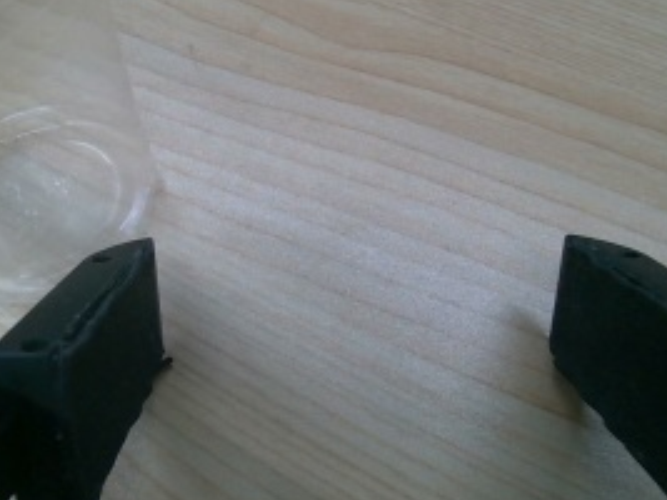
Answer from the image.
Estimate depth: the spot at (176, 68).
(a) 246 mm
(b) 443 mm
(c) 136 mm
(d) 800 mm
(c) 136 mm
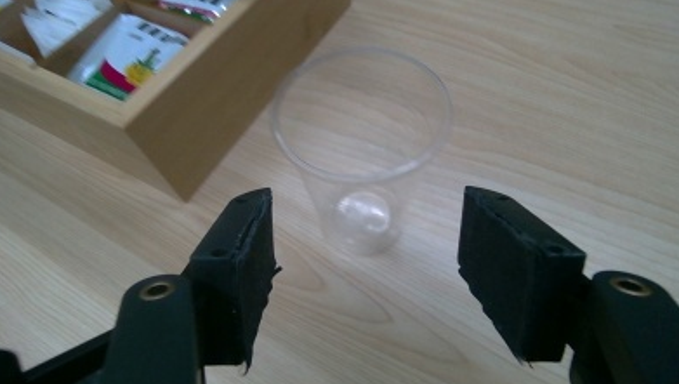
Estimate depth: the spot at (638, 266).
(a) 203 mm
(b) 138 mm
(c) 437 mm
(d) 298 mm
(a) 203 mm
